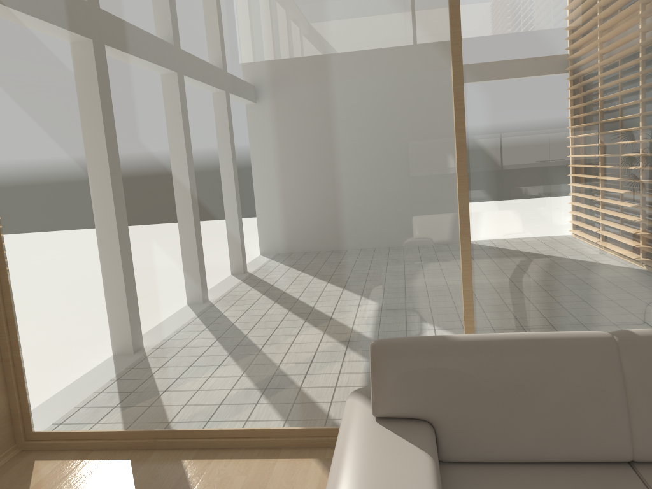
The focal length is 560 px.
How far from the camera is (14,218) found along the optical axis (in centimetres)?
316

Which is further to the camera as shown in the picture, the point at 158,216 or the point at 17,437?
the point at 17,437

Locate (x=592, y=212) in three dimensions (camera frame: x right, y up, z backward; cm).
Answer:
(129, 16, -273)

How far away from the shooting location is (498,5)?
2.65 metres

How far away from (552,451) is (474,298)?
3.31 feet

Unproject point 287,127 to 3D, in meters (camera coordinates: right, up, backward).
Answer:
(-0.20, 0.60, -2.89)

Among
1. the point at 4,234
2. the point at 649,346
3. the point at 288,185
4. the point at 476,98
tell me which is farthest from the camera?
the point at 4,234

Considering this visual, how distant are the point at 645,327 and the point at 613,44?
1368 millimetres

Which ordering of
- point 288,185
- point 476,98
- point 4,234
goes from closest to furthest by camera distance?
point 476,98 → point 288,185 → point 4,234

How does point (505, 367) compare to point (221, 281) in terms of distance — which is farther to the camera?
point (221, 281)

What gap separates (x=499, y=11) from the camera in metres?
2.65

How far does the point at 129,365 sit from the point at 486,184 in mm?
2185

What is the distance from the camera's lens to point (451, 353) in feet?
6.86

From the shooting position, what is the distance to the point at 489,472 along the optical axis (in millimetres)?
1961

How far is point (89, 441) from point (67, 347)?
0.57m

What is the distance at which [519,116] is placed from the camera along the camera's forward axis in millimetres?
2711

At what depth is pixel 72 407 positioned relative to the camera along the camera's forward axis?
10.8ft

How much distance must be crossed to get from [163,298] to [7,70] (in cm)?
148

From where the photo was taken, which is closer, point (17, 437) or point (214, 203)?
point (214, 203)

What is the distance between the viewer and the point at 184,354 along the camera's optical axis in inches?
124

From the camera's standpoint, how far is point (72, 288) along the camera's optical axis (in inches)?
125

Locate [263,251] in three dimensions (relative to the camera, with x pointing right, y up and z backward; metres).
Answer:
(-0.33, -0.04, -3.00)

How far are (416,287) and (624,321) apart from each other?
3.37ft
